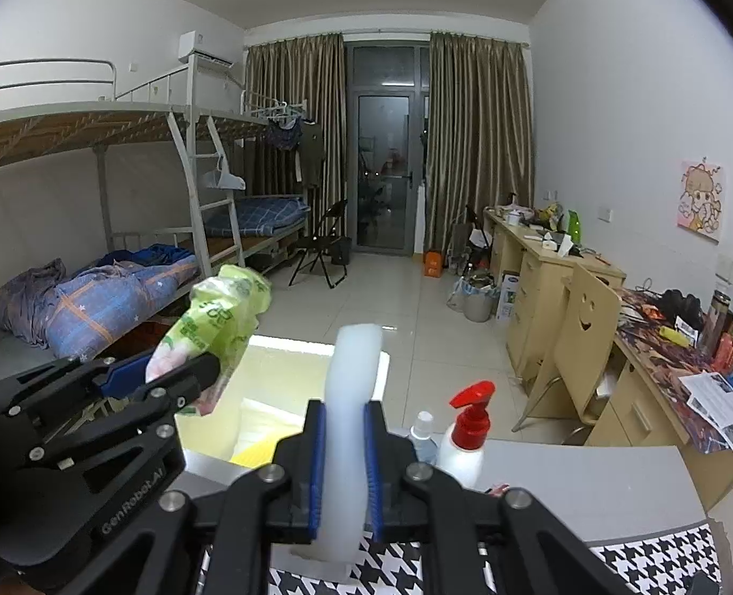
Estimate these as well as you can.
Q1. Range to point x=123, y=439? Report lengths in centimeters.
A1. 9.0

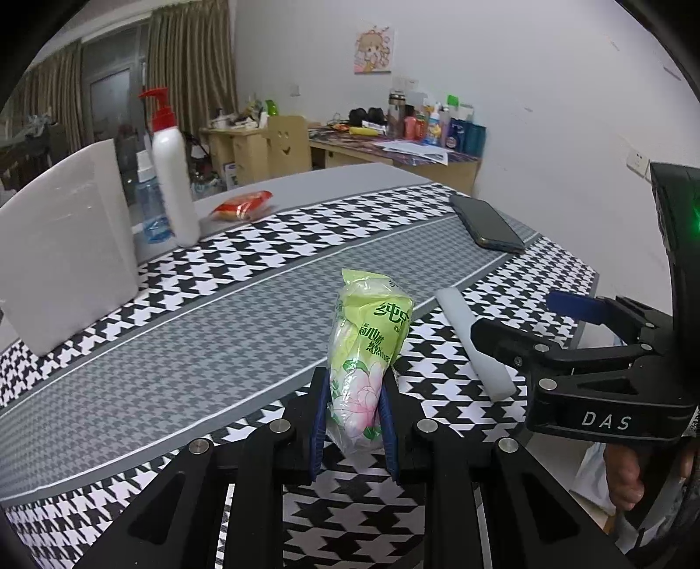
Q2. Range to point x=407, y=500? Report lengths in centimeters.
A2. 11.1

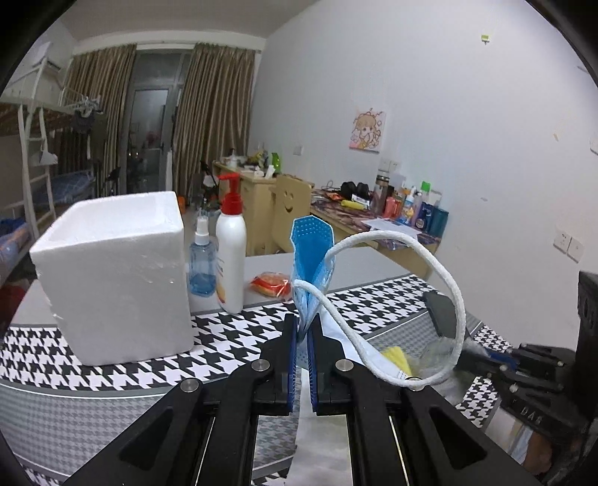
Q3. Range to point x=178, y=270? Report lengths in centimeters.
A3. 19.7

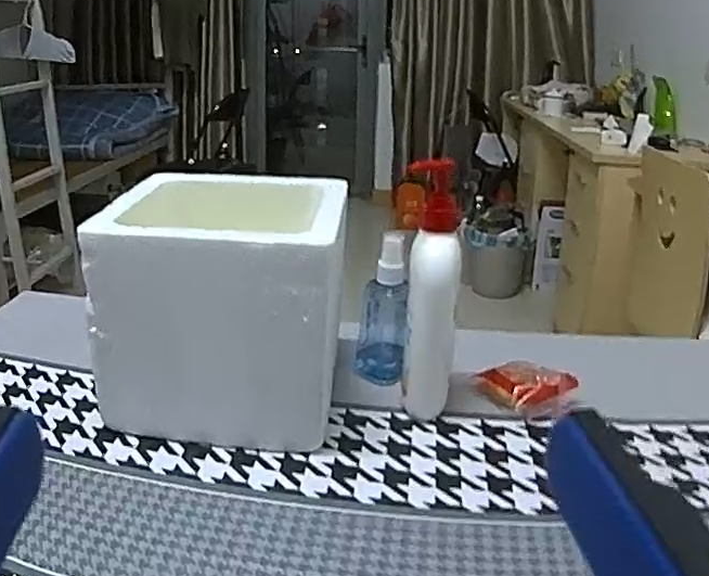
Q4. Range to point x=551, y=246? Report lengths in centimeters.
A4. 269.6

